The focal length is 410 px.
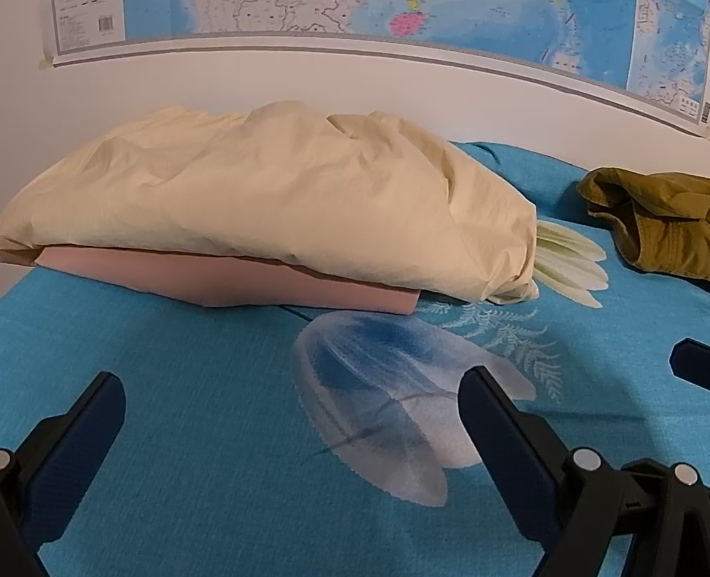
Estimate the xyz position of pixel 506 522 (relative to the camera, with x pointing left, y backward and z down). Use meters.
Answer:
(-0.076, -0.165, 0.111)

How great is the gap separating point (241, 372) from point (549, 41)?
440 mm

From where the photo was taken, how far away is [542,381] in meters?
0.24

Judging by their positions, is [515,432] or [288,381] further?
[288,381]

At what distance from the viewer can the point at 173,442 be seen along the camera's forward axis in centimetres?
17.8

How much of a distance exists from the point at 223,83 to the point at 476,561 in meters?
0.51

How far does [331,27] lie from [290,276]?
11.84 inches

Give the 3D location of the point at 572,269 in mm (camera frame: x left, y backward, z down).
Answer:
(-203, -345, -14)

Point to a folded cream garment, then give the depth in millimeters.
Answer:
(274, 198), 241 millimeters

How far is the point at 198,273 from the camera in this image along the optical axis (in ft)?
0.82

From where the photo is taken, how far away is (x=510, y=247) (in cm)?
26.8

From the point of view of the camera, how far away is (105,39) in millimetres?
395

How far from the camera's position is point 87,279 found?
10.14 inches

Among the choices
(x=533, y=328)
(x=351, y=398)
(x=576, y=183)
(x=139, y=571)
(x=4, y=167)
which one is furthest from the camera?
(x=4, y=167)

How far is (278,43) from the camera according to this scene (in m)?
0.40

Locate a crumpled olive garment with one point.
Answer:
[704,225]

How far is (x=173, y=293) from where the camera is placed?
25.2cm

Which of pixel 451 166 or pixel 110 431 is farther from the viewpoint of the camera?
pixel 451 166

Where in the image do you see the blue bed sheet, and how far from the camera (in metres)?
(187, 467), 0.169 metres
